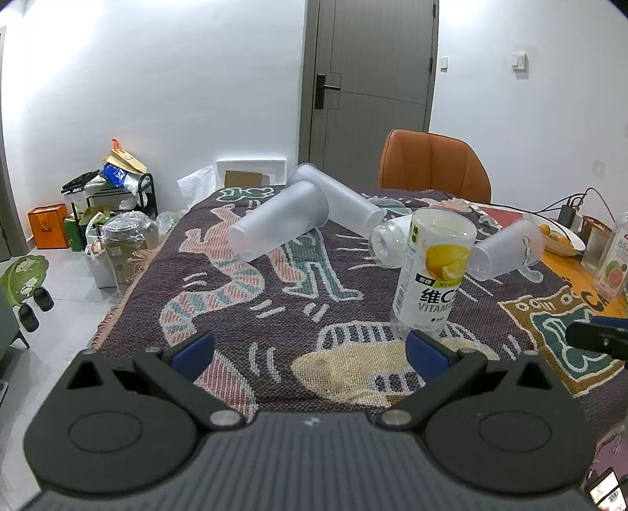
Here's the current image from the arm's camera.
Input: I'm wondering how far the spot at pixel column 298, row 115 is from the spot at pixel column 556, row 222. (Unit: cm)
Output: 148.6 centimeters
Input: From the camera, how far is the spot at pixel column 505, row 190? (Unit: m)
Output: 1.086 meters
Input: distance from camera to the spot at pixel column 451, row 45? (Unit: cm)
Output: 124.5 centimeters
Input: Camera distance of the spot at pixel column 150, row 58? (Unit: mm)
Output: 1266 millimeters
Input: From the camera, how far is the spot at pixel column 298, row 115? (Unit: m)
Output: 1.610 meters
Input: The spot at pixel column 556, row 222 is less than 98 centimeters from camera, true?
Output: yes
